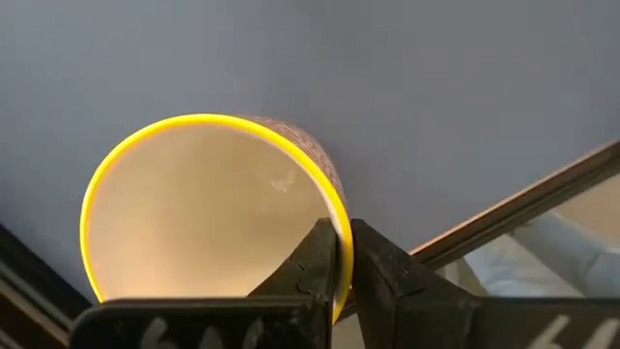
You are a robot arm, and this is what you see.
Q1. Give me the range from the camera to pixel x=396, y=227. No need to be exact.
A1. Its depth is about 22 centimeters.

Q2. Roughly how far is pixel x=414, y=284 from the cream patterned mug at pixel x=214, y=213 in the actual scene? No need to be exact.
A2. That's roughly 10 centimeters.

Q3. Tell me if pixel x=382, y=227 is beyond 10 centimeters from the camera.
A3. yep

